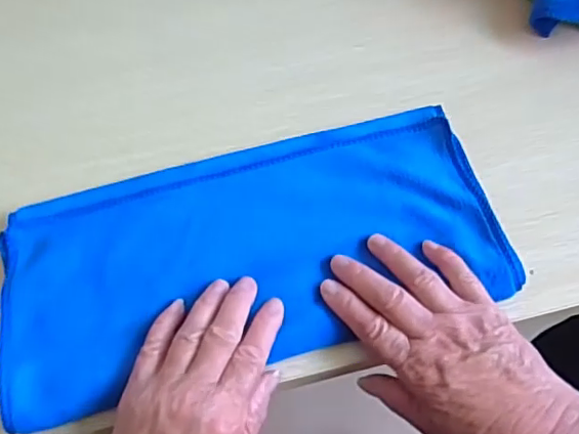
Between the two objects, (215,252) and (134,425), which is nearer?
(134,425)

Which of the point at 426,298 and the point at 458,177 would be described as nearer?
the point at 426,298

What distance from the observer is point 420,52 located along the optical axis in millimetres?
499

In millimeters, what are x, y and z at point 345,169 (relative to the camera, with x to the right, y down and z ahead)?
(42, -35, 423)

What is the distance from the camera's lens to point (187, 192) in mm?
434

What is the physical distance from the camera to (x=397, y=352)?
347 millimetres

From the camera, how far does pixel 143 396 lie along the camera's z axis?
338 millimetres

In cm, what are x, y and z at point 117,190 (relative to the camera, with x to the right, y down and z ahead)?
(-12.9, -2.0, 44.4)

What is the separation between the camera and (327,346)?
1.214 feet

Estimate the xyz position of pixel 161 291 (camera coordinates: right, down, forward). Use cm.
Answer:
(-8.5, 4.9, 39.5)

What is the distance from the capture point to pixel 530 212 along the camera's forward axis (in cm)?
41.5

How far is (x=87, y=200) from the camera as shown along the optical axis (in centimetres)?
44.1

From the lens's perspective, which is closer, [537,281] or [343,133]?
[537,281]

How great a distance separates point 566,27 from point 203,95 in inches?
13.32

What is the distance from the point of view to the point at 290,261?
0.396 metres

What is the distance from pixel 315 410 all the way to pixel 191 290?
796 mm

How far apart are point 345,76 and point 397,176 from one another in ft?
0.462

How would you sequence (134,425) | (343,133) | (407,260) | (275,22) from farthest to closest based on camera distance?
(275,22)
(343,133)
(407,260)
(134,425)

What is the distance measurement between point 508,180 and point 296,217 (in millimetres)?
165

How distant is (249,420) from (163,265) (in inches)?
4.73

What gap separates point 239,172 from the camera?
1.443 feet

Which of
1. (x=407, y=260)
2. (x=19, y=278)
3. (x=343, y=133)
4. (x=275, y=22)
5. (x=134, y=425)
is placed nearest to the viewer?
(x=134, y=425)

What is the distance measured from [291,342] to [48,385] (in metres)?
0.148
